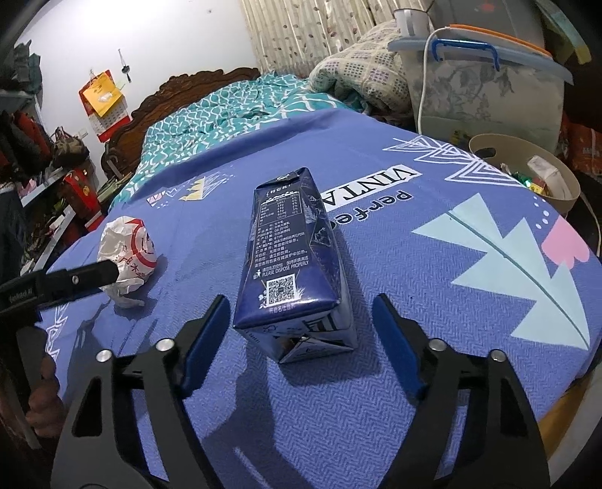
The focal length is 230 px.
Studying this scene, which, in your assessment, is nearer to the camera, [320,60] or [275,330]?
[275,330]

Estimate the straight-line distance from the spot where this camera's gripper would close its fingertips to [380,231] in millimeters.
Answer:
83

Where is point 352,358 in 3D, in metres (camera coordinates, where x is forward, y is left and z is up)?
(0.104, -0.026, -0.059)

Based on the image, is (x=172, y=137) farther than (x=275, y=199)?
Yes

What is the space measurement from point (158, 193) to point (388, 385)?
1.857ft

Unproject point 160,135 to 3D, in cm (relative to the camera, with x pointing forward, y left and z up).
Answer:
(150.4, 115.6, 87.1)

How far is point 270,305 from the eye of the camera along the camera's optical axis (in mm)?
83

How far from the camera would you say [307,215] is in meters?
0.12

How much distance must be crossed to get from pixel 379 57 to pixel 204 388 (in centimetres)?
76.3

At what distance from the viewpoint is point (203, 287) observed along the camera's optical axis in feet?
0.56

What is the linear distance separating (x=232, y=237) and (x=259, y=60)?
2516 mm

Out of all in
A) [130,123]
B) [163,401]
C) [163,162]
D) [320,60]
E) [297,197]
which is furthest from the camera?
[130,123]

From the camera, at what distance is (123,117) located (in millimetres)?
1434

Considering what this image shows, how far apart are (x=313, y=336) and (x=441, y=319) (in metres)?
0.07

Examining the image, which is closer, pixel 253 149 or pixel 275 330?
pixel 275 330

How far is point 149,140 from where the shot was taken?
151.4 centimetres

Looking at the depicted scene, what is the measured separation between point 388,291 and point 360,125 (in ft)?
1.30

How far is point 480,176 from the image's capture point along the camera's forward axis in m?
0.18

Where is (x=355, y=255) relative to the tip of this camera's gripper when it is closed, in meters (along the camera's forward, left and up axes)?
(0.028, -0.036, 0.027)

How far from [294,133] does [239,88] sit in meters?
1.80

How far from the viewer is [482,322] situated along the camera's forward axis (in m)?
0.09

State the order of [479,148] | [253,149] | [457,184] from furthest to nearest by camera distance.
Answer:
[253,149] > [479,148] > [457,184]

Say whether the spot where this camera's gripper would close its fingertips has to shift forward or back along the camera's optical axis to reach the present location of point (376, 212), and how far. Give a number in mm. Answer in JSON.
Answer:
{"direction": "forward", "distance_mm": 57}

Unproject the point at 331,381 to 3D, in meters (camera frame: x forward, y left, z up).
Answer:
(0.097, -0.015, -0.068)

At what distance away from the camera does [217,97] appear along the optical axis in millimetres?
1674

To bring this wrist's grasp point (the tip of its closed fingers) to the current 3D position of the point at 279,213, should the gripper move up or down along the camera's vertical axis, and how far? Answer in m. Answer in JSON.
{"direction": "up", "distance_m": 0.051}

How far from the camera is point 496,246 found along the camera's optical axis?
0.12 meters
